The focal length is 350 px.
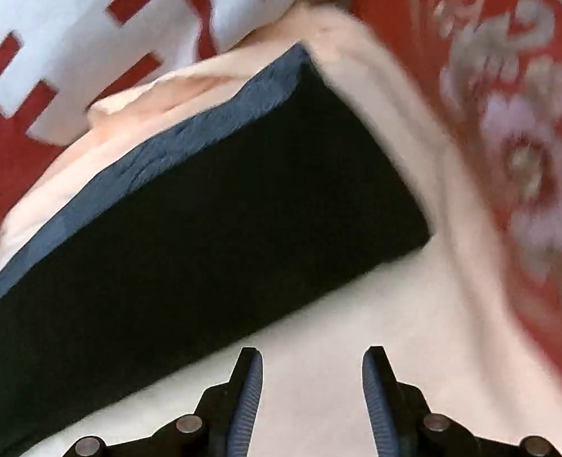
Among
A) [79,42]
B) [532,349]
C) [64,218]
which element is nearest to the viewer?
[532,349]

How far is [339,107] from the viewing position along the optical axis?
0.656ft

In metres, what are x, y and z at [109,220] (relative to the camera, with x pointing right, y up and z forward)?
(-0.122, 0.009, 0.228)

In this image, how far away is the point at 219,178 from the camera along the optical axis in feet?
0.690

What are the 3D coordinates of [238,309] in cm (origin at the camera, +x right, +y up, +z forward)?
(-2.3, -4.3, 18.2)

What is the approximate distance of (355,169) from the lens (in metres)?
0.186

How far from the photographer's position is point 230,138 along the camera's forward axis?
21.7 cm

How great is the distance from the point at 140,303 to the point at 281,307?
9.1cm

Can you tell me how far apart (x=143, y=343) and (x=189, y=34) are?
202mm

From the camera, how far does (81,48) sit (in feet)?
0.597

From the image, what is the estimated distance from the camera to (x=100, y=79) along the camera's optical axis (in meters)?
0.209

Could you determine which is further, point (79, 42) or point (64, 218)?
point (64, 218)

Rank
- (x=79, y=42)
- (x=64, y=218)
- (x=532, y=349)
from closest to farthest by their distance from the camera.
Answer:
(x=532, y=349)
(x=79, y=42)
(x=64, y=218)

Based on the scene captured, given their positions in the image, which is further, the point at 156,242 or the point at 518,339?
the point at 156,242

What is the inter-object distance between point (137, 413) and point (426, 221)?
0.207 m

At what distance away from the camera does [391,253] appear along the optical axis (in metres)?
0.167

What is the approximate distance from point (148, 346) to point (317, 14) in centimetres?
25.5

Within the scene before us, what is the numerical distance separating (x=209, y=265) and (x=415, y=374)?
0.409ft

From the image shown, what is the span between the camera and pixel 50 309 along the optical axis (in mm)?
221

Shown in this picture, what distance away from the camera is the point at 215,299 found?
18.8 cm

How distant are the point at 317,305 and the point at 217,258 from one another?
0.063 meters

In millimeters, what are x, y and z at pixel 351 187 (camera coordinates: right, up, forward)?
(37, 22, 184)

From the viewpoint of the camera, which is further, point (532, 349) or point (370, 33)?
point (370, 33)
